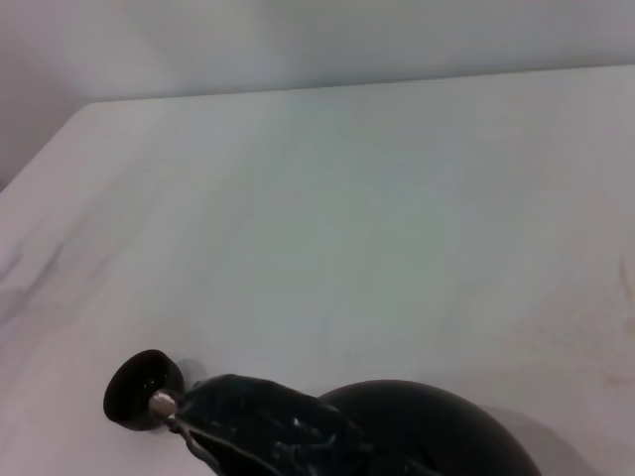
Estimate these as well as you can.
How far into the scene is the teacup at pixel (x=144, y=390), counting from the camera? -> 408 mm
Which is closest to the camera between pixel (x=391, y=52) and pixel (x=599, y=93)? -> Pixel (x=599, y=93)
Find the distance between pixel (x=510, y=374) and the camera. -> 317 mm
Answer this for the image: pixel (x=201, y=135) closer to the camera than pixel (x=96, y=434)? Return a boolean. -> False
What's the range from the camera to pixel (x=577, y=208)? -> 364 mm
